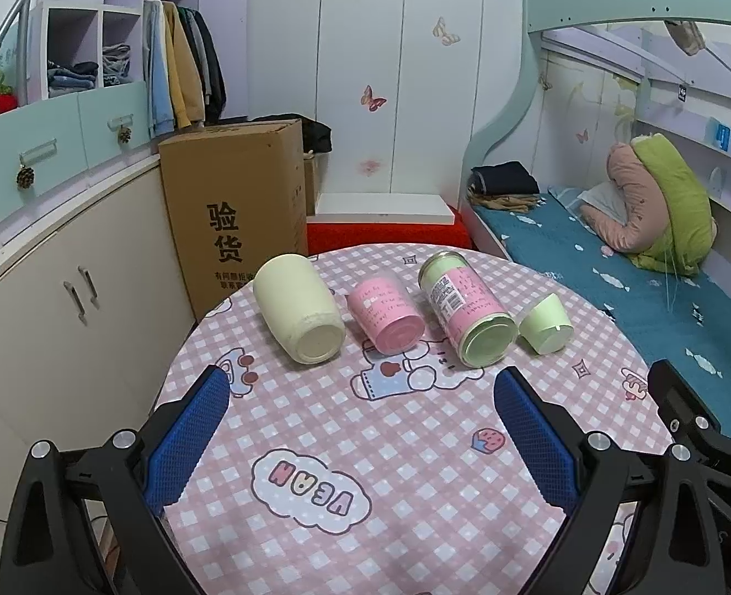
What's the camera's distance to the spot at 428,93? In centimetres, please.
143 cm or so.

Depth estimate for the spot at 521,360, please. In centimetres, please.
I'd say 35 cm.

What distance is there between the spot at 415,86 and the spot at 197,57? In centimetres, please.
Estimated: 103 cm.

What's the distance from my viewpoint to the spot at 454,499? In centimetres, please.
I'd say 22 cm.

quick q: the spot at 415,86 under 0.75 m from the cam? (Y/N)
N

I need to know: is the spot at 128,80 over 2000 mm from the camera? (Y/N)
N

